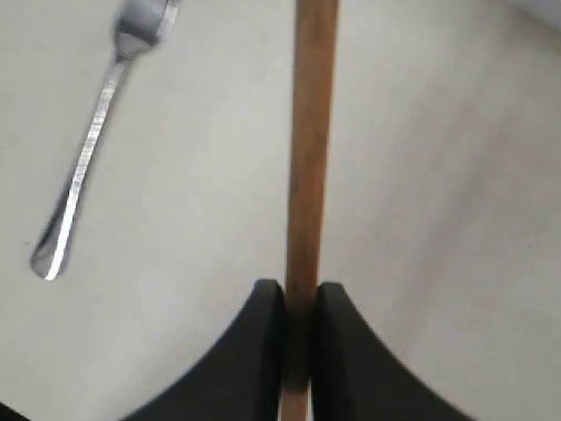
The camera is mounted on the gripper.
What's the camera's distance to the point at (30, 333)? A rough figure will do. About 33 centimeters.
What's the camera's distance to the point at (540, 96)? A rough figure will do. About 25 centimeters.
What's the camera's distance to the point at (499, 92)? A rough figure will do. About 25 centimeters.
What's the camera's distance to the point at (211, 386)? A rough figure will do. About 8 centimeters.
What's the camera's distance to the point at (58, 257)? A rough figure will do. About 31 centimeters.
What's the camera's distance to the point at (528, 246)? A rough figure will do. About 27 centimeters.
